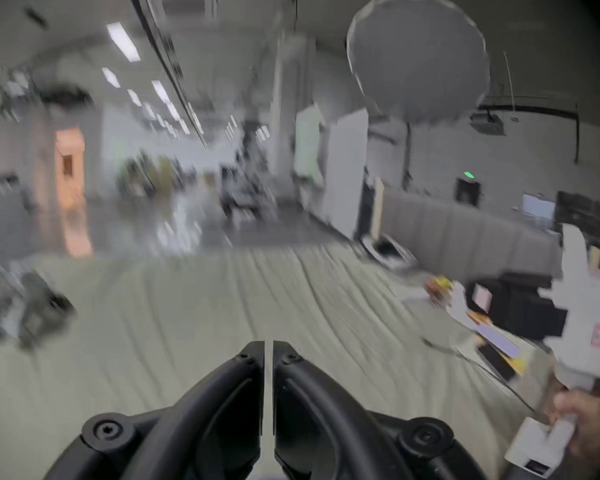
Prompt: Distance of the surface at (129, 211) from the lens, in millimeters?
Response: 4101 millimeters

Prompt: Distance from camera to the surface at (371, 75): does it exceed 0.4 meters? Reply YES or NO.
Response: YES

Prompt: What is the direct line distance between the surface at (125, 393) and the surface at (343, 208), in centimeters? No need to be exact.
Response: 330 centimeters

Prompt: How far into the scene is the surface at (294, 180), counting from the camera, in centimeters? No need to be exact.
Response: 394 centimeters

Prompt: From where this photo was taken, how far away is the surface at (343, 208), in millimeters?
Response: 3314 millimeters

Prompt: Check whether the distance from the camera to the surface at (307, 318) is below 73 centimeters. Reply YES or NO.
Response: YES

